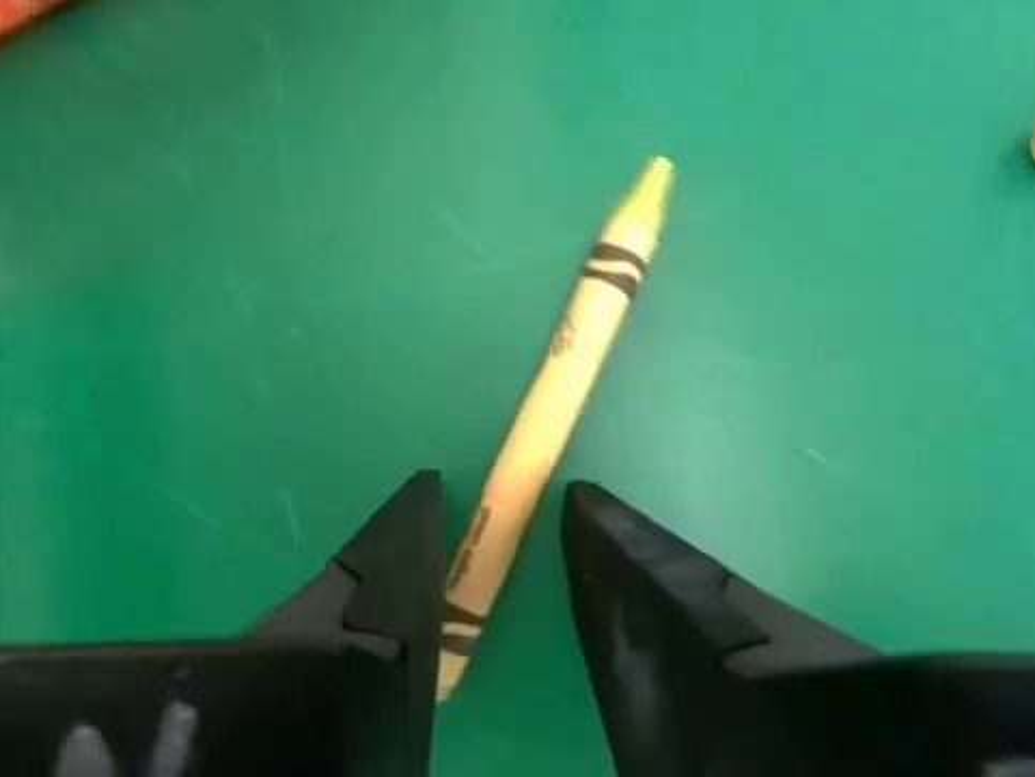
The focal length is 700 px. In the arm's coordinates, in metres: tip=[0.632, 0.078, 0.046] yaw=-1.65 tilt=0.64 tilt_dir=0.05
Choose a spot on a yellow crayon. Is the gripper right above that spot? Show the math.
Yellow crayon: at (559, 367)
Spot straight below the gripper: (522, 510)
Gap right in the image ≈ 0.006 m
Gap up in the image ≈ 0.022 m
Image right, in the arm's axes = (cos(yaw), sin(yaw)) = (cos(-1.65), sin(-1.65)) = (-0.079, -0.997)
Image up, in the arm's axes = (-sin(yaw), cos(yaw)) = (0.997, -0.079)
Move = gap right · image right + gap up · image up = 0.006 · (-0.079, -0.997) + 0.022 · (0.997, -0.079) = (0.021, -0.008) m
Goal = tip + move = (0.632, 0.078) + (0.021, -0.008) = (0.653, 0.070) m
Length of the move = √(0.021² + (-0.008)²) = 0.022 m
Lined up (within 0.02 m)? 0.022 ≥ 0.02, so no
